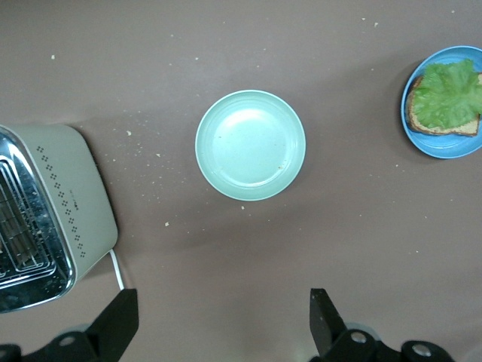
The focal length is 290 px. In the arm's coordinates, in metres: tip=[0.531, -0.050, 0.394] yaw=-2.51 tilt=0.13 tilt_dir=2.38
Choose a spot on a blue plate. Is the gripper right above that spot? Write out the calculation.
Blue plate: at (250, 137)
Spot straight below the gripper: (232, 171)
Gap right in the picture: about 0.034 m
Gap up in the picture: about 0.062 m
Picture right, in the arm's axes = (cos(yaw), sin(yaw)) = (cos(-2.51), sin(-2.51)) = (-0.807, -0.590)
Picture up, in the arm's axes = (-sin(yaw), cos(yaw)) = (0.590, -0.807)
Move = gap right * picture right + gap up * picture up = 0.034 * (-0.807, -0.590) + 0.062 * (0.590, -0.807) = (0.009, -0.070) m
Goal = tip + move = (0.531, -0.050) + (0.009, -0.070) = (0.540, -0.120) m
Length of the move = sqrt(0.009^2 + (-0.070)^2) = 0.071 m
Lined up (within 0.02 m)? 0.071 >= 0.02, so no
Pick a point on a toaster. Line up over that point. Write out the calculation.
Toaster: at (59, 229)
Spot straight below the gripper: (232, 171)
Gap right in the picture: about -0.230 m
Gap up in the picture: about -0.041 m
Picture right, in the arm's axes = (cos(yaw), sin(yaw)) = (cos(-2.51), sin(-2.51)) = (-0.807, -0.590)
Picture up, in the arm's axes = (-sin(yaw), cos(yaw)) = (0.590, -0.807)
Move = gap right * picture right + gap up * picture up = -0.230 * (-0.807, -0.590) + (-0.041) * (0.590, -0.807) = (0.161, 0.169) m
Goal = tip + move = (0.531, -0.050) + (0.161, 0.169) = (0.692, 0.119) m
Length of the move = sqrt(0.161^2 + 0.169^2) = 0.233 m
Lined up already (within 0.02 m)? 0.233 >= 0.02, so no
